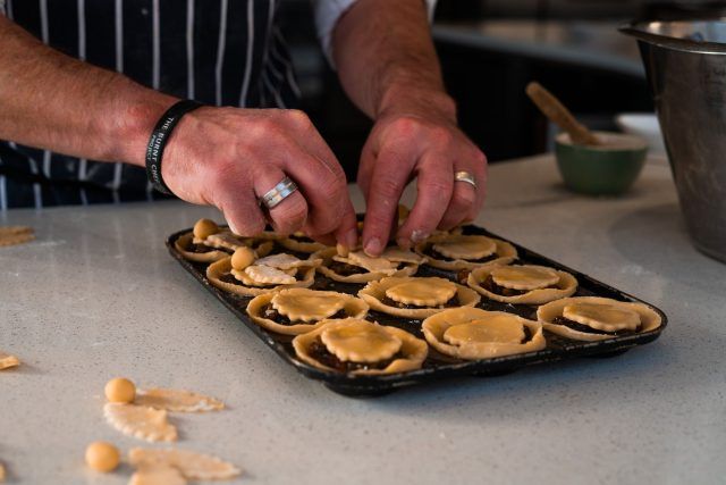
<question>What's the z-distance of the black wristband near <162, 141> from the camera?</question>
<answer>It's roughly 43.5 inches from the lens.</answer>
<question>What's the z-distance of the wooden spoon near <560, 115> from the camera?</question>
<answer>It's roughly 58.1 inches from the lens.</answer>
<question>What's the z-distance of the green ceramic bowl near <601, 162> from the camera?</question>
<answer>It's roughly 57.3 inches from the lens.</answer>
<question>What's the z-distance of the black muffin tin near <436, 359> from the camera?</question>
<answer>It's roughly 38.8 inches from the lens.</answer>
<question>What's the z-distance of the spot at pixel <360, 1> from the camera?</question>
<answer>It's roughly 61.2 inches from the lens.</answer>
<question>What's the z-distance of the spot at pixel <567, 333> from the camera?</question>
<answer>It's roughly 40.1 inches from the lens.</answer>
